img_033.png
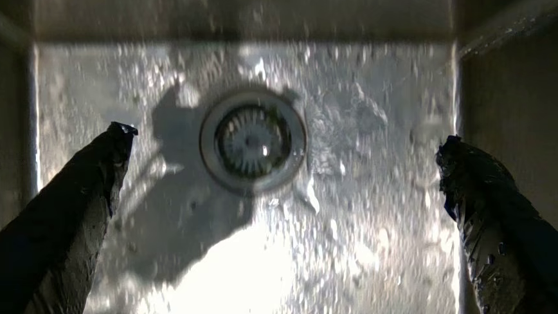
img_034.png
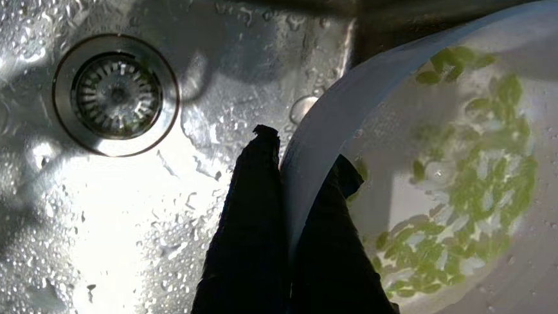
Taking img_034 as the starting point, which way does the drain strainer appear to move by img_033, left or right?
Right
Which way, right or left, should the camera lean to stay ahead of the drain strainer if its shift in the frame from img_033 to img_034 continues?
Left
